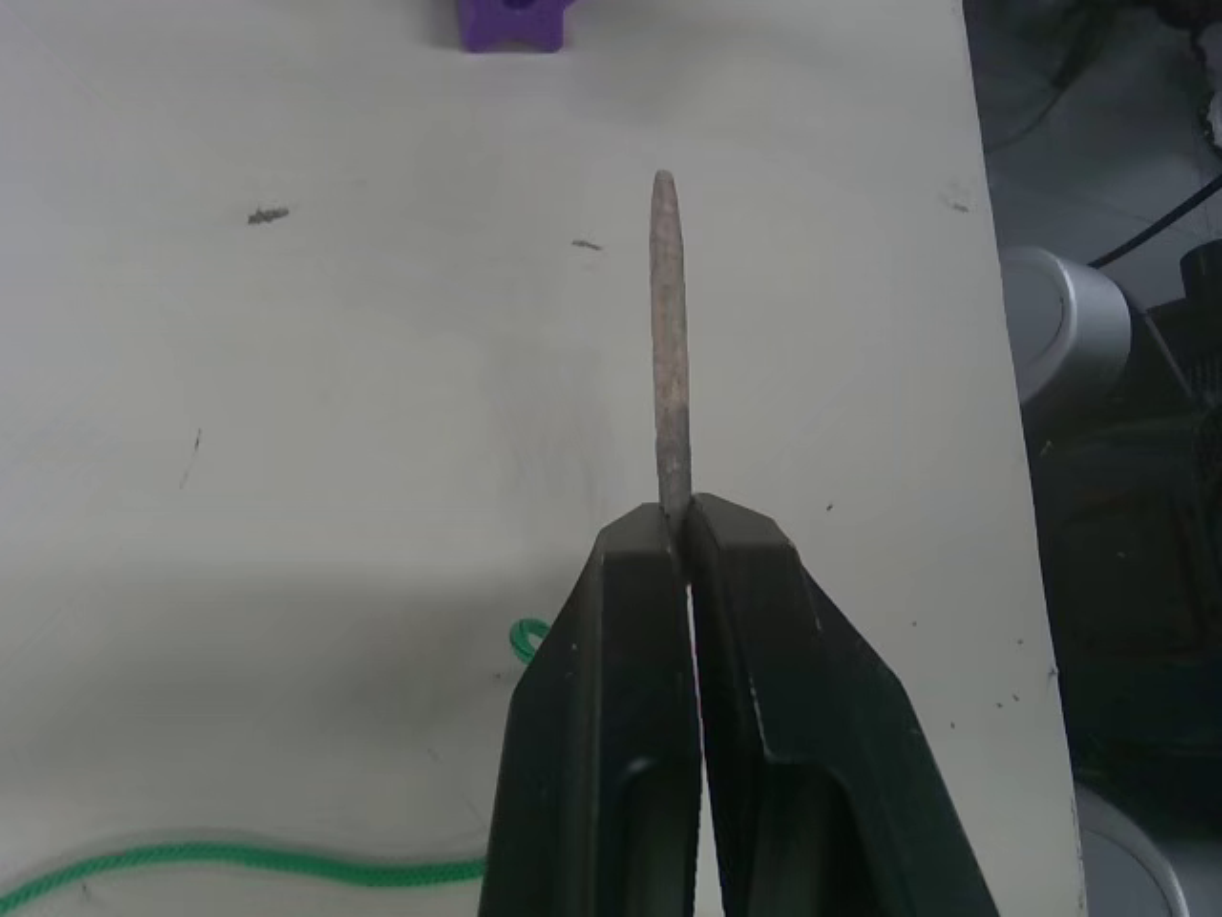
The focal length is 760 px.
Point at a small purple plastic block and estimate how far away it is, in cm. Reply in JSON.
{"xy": [499, 27], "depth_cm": 16.4}
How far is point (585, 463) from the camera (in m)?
0.146
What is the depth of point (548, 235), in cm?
15.9
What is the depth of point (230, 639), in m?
0.123
